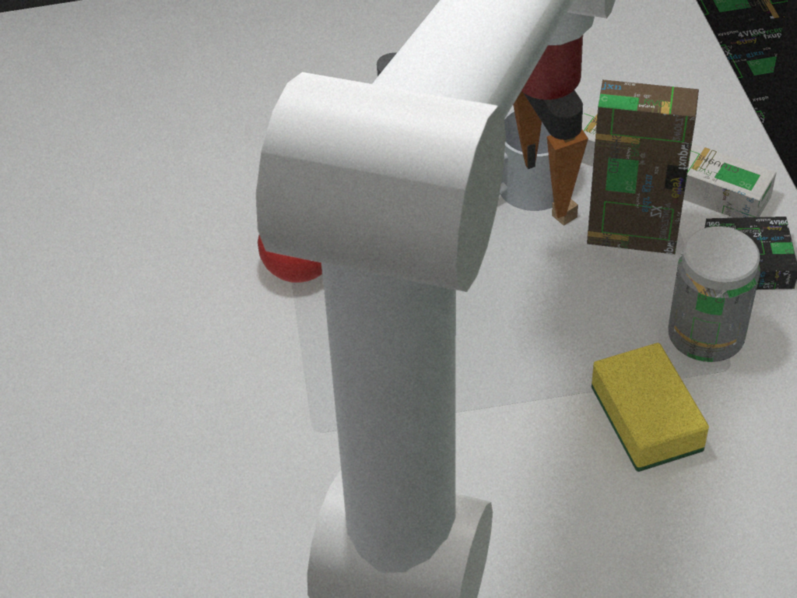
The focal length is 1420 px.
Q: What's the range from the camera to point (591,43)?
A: Point (591,43) sits about 1.62 m away.
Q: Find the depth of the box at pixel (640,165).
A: Around 1.33 m.
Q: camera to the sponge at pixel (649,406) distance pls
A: 1.24 m.
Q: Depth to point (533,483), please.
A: Approximately 1.24 m.
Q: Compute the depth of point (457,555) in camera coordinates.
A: 0.93 m from the camera.
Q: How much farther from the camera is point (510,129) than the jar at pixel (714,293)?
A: My estimate is 0.21 m.
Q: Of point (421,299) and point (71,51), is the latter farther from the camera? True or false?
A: True.
